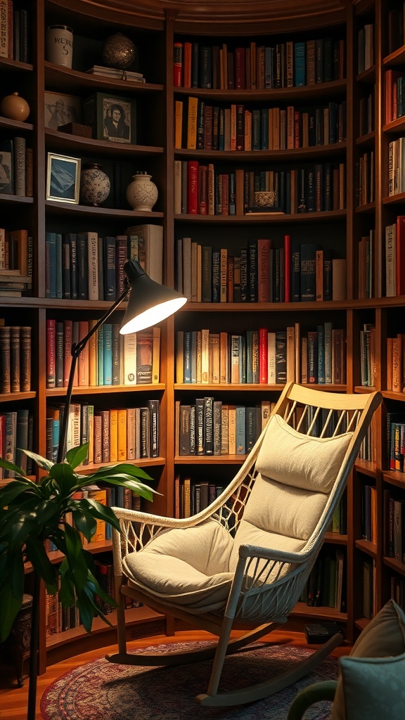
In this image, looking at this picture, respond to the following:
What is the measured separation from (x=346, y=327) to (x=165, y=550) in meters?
1.37

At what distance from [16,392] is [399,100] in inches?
77.4

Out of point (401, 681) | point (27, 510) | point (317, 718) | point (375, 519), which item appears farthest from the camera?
point (375, 519)

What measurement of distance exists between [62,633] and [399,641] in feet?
7.31

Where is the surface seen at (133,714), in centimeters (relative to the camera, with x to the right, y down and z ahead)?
(-25, 126, 254)

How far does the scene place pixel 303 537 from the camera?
2.74m

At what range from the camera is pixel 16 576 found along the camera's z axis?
2.01 metres

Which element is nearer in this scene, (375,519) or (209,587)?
(209,587)

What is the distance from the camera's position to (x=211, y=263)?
3451 mm

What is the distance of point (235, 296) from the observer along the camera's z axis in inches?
137

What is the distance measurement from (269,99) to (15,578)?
248 centimetres

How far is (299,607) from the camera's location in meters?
3.33

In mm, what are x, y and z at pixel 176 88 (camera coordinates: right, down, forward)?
(-117, -1241, 3275)

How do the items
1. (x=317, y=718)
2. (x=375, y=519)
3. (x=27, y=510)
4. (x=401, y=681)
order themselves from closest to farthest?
(x=401, y=681) → (x=27, y=510) → (x=317, y=718) → (x=375, y=519)

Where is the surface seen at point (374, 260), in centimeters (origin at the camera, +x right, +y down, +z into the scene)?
(74, -43, 308)

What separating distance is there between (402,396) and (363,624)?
3.42ft

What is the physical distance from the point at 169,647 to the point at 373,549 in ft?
3.19

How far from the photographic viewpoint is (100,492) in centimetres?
319

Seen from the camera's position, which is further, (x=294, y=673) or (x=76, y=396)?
(x=76, y=396)

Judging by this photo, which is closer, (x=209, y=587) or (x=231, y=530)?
(x=209, y=587)

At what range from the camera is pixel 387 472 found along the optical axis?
2994 mm

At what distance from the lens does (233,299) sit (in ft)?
11.4

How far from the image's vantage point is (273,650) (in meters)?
3.07
